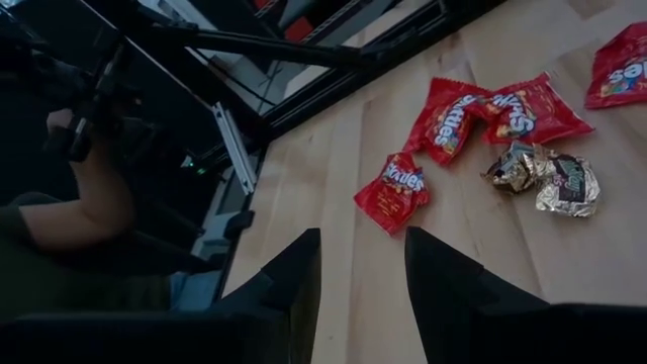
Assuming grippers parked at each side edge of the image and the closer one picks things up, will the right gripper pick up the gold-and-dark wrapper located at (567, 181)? yes
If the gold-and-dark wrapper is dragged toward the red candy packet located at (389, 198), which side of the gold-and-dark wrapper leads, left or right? left
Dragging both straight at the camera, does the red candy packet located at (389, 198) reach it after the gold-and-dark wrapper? yes
